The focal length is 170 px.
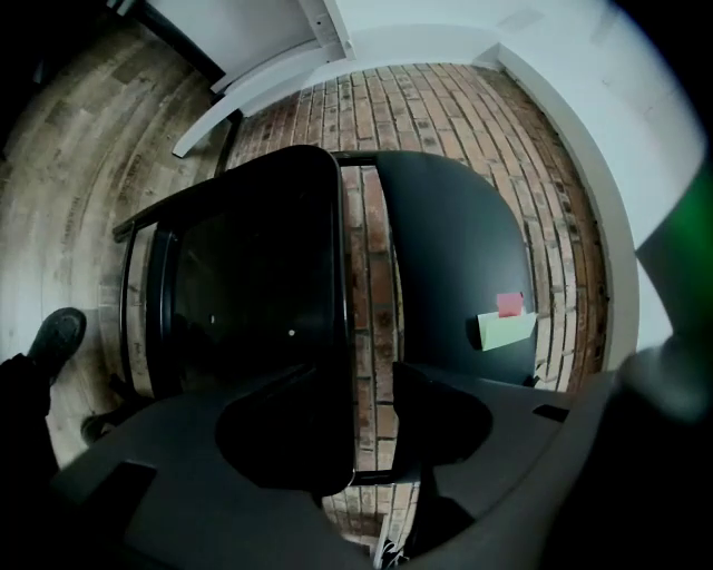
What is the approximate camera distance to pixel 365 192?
386mm

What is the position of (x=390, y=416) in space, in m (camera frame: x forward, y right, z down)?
(0.339, 0.086, 0.325)

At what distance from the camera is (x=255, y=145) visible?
0.512 meters

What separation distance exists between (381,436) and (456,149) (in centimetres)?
77.5

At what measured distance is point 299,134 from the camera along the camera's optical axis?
0.457 metres

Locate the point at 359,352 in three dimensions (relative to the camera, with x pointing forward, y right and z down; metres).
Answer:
(0.366, 0.010, 0.159)

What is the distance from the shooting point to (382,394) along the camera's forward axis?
0.348 meters

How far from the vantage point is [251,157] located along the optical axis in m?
0.510

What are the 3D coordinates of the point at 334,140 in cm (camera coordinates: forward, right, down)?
(41.9, -6.1, -43.1)

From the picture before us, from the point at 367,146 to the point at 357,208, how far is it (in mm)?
202

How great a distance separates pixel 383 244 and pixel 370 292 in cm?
11.2

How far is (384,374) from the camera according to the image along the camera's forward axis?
0.350m

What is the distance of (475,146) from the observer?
32.3 cm

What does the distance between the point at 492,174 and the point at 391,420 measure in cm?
66.6

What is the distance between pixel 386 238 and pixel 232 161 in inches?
30.10

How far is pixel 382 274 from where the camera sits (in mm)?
366

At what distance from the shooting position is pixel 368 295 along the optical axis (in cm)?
37.0
